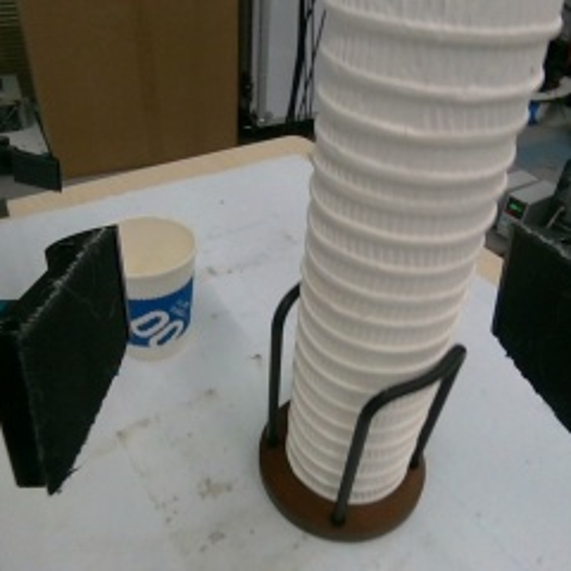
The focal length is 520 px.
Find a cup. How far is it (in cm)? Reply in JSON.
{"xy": [158, 239], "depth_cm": 38.4}
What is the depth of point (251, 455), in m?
0.342
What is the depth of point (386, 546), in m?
0.298
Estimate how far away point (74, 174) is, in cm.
200.4
